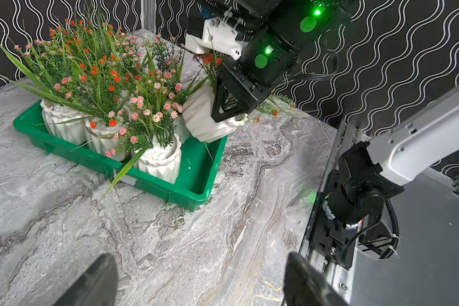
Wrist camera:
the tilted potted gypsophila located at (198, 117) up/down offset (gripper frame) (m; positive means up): -0.06
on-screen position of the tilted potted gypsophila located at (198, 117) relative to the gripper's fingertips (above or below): above
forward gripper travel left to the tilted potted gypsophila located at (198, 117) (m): 0.29
